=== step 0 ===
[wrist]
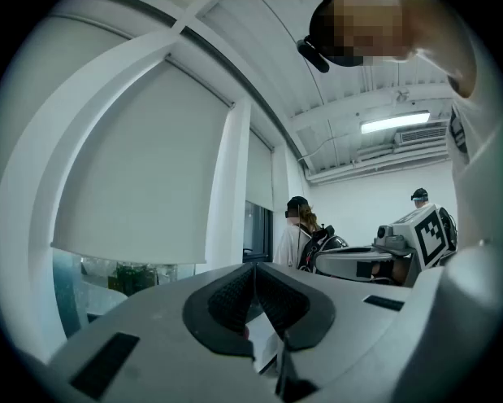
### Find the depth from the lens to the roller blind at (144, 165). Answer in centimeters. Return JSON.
{"value_cm": 49.3}

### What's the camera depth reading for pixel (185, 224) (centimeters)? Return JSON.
{"value_cm": 62.9}

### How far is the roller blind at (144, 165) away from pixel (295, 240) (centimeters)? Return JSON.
{"value_cm": 95.6}

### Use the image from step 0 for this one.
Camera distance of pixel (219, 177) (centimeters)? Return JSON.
{"value_cm": 85.0}

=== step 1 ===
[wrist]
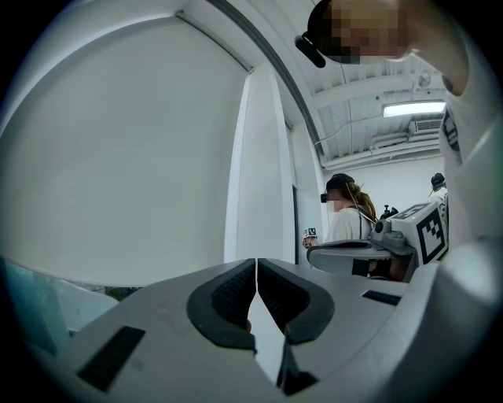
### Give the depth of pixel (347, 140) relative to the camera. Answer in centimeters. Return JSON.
{"value_cm": 179.3}

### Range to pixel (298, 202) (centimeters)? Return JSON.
{"value_cm": 109.5}

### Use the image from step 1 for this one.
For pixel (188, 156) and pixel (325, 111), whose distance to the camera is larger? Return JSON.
{"value": "pixel (325, 111)"}

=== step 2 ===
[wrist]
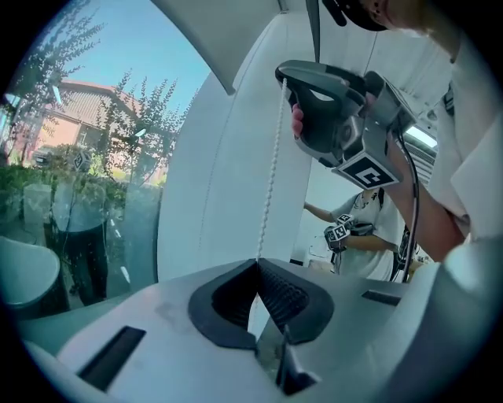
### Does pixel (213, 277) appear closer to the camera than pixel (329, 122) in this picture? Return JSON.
{"value": true}

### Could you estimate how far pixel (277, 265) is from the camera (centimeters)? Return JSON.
{"value_cm": 8.4}

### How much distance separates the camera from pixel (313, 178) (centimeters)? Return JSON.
{"value_cm": 243.0}

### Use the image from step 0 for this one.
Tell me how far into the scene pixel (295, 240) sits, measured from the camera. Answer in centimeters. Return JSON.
{"value_cm": 72.8}

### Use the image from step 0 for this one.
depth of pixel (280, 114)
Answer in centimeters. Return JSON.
{"value_cm": 132.7}

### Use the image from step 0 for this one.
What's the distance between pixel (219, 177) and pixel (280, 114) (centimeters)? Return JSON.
{"value_cm": 119.0}

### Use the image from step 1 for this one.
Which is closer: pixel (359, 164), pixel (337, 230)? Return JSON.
{"value": "pixel (337, 230)"}

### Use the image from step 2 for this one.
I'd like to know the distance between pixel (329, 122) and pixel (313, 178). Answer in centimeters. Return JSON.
{"value_cm": 267.5}

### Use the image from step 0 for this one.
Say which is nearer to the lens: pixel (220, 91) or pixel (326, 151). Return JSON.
{"value": "pixel (220, 91)"}

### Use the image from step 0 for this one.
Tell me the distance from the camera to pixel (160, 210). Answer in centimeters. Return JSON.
{"value_cm": 54.2}

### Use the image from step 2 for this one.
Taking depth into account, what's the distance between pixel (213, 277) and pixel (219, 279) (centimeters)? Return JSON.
{"value_cm": 0.6}

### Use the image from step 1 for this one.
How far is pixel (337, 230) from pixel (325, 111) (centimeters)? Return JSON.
{"value_cm": 184.6}

